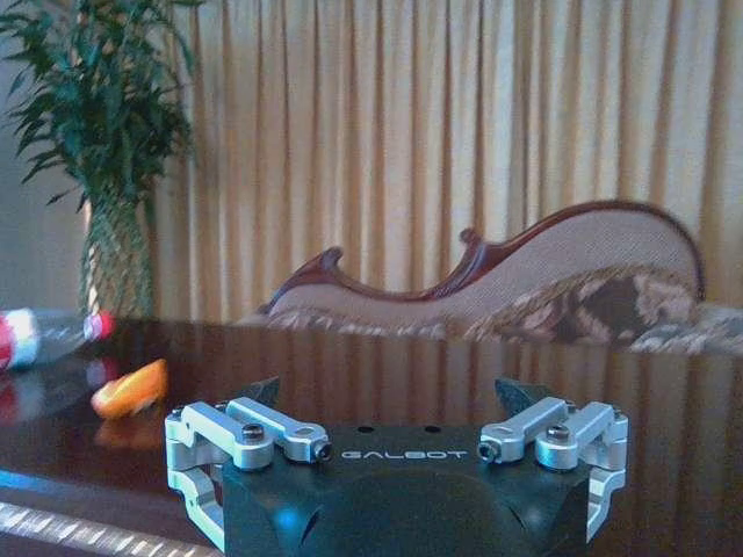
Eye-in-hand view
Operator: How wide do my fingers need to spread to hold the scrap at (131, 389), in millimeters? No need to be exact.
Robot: About 33mm.
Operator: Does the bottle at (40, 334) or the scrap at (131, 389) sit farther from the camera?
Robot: The bottle.
